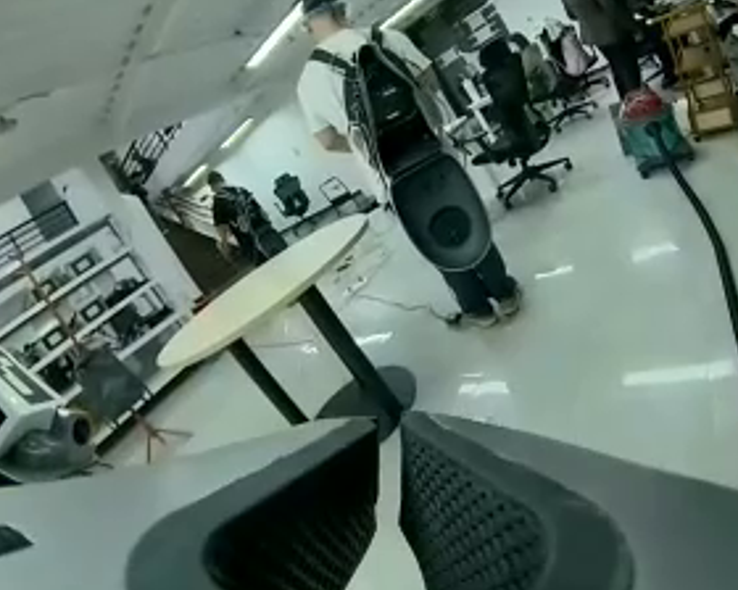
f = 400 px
Camera-to-vacuum cleaner near column 649, row 133 range in meters? No need to be exact. approximately 1.9 meters
Of the spot at pixel column 254, row 414 and the hose near column 734, row 306, which is a longer way from the camera? the spot at pixel column 254, row 414
How far into the scene is the spot at pixel column 354, row 333, counting from the camera in meters? No need to be exact. approximately 2.7 meters
How far away from the viewer does the spot at pixel column 528, row 254 sit in meters? No need to be exact. approximately 2.2 meters
Say the depth of the spot at pixel column 473, row 306. Report lengths in meters. No need to be exact. approximately 1.8 meters
If you stretched a string from the spot at pixel column 673, row 151 straight to the vacuum cleaner near column 649, row 133, how long would it be in meters? No need to be exact. approximately 0.2 meters
I'm trying to figure out if the spot at pixel column 246, row 48 or the spot at pixel column 420, row 256 is closer to the camera. Which? the spot at pixel column 420, row 256
If I'm looking through this camera, how far away is the spot at pixel column 673, row 151 in meters? No need to be exact. approximately 1.9 meters
